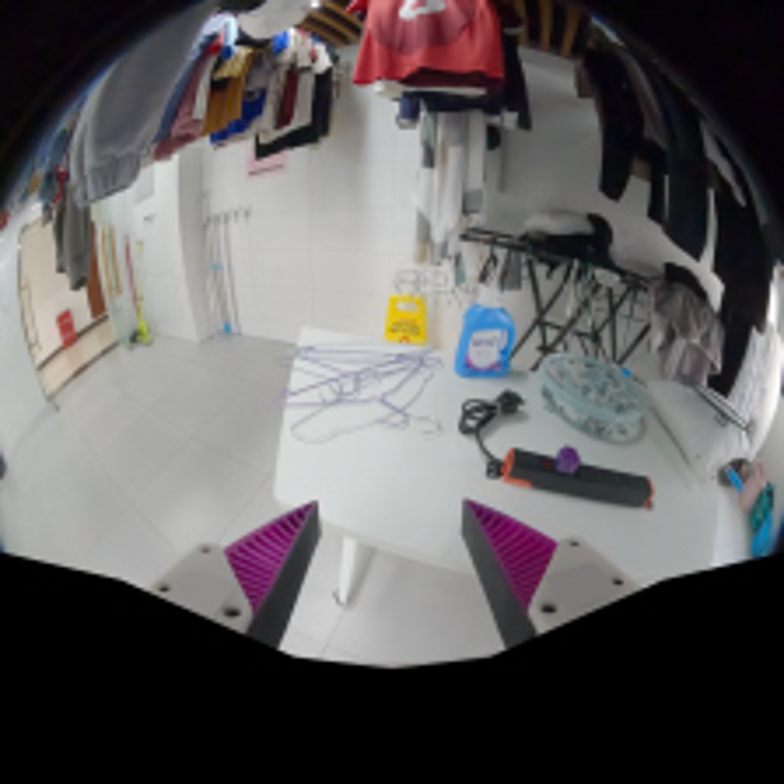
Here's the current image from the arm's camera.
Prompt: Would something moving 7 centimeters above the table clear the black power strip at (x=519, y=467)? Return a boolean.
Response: True

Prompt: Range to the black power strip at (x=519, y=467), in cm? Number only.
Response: 46.9

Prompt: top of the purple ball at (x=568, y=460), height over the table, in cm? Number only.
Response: 7.8

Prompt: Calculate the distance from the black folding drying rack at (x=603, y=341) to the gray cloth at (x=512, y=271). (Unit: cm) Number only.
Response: 82.7

